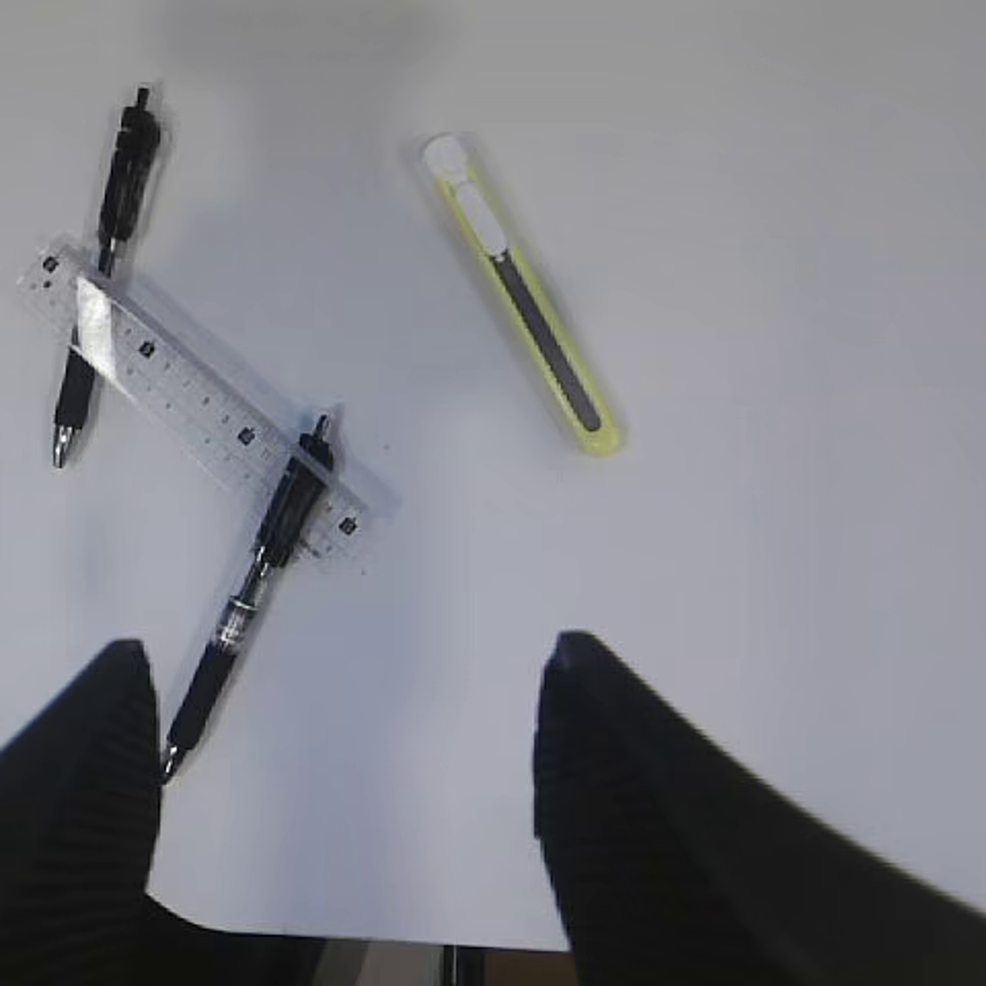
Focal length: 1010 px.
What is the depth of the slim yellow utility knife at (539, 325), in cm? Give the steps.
Physical size ~ 12.8 cm
Edge pixels: (436, 138), (610, 453)
Apparent size = sqrt((610 - 436)**2 + (453 - 138)**2) = 360 px
Depth = focal length * physical size / apparent size = 1010 * 12.8 / 360 = 35.9 cm
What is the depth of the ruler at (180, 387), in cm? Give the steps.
Physical size ~ 16.1 cm
Edge pixels: (37, 261), (357, 544)
Apparent size = sqrt((357 - 37)**2 + (544 - 261)**2) = 427 px
Depth = focal length * physical size / apparent size = 1010 * 16.1 / 427 = 38.1 cm
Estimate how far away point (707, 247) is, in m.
0.357
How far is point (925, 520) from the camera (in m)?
0.343
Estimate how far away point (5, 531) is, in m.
0.391
